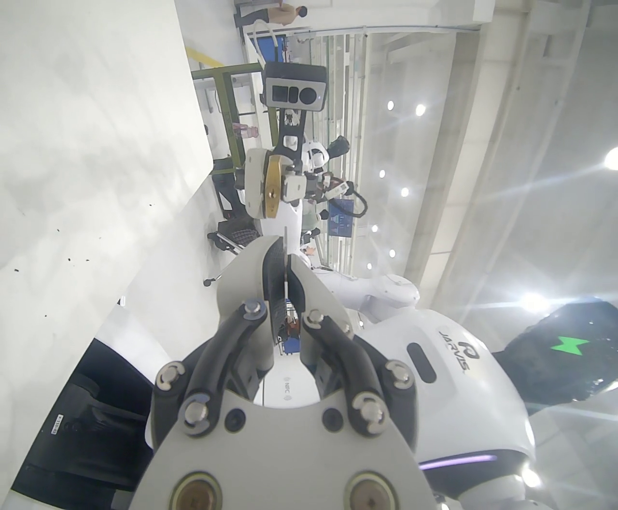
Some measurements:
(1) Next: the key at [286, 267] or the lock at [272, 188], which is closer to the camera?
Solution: Going with the key.
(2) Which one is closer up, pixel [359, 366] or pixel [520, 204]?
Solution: Pixel [359, 366] is in front.
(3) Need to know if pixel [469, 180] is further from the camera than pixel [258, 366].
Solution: Yes.
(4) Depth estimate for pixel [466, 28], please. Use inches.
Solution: That's 121.1 in.
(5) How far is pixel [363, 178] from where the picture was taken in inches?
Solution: The camera is 226.5 in from pixel [363, 178].
